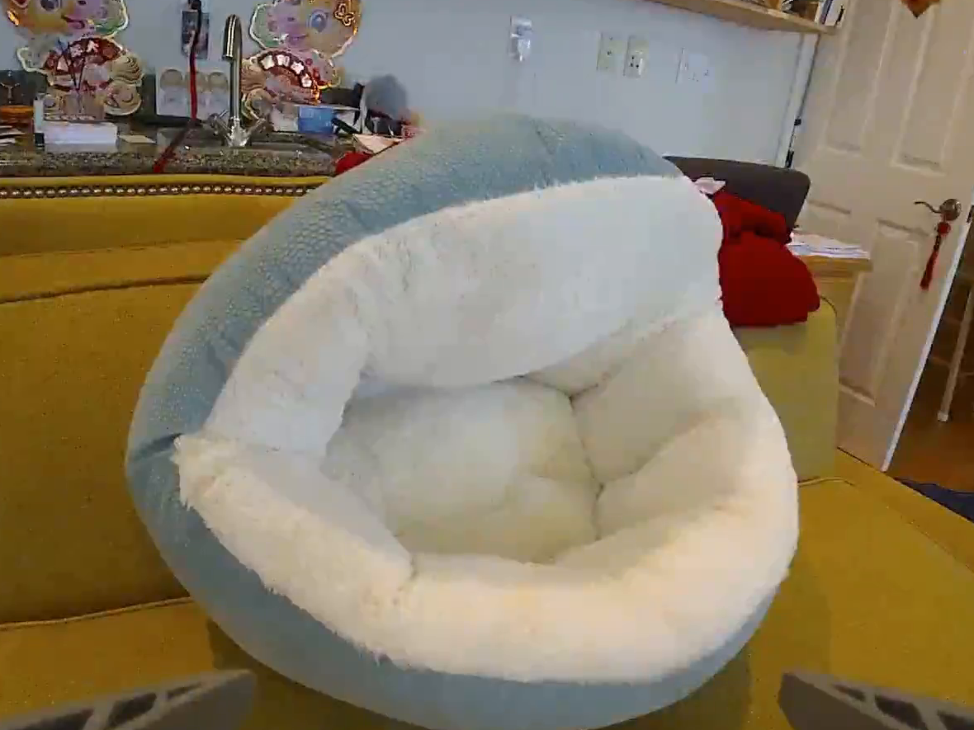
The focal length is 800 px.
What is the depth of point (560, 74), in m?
2.285
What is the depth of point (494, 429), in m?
0.645
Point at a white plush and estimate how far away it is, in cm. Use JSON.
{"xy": [498, 448], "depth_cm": 63.6}
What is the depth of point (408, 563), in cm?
41.5
